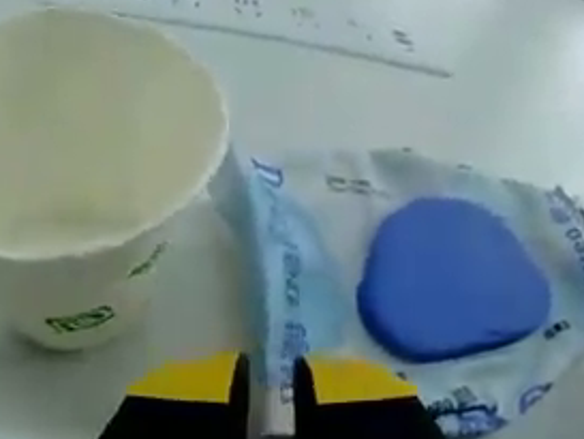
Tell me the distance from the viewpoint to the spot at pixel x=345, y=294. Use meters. roughly 0.165 meters
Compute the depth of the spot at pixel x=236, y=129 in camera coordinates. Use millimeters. roughly 208 millimeters
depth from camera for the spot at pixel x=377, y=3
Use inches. roughly 12.4 inches
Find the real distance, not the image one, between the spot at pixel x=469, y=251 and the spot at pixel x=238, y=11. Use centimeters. roughly 19.6 centimeters
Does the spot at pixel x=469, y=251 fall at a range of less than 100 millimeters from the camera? no
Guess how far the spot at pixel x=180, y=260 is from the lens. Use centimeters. roughly 16.7 centimeters
